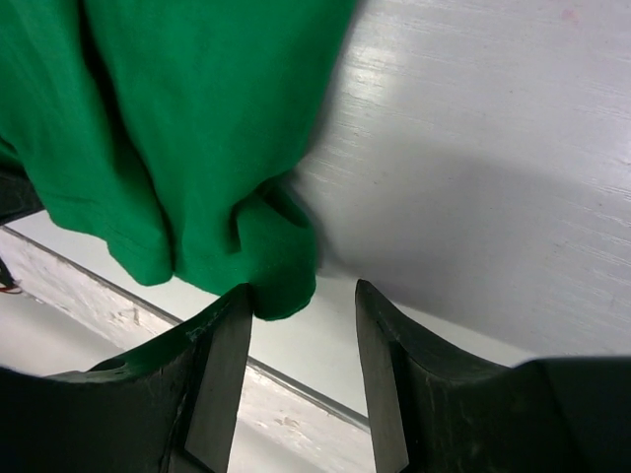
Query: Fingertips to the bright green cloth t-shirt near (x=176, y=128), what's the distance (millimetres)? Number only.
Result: 73
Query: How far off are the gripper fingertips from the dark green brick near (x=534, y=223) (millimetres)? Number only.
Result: Can't see any dark green brick
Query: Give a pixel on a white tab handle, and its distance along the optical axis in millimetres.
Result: Not in view
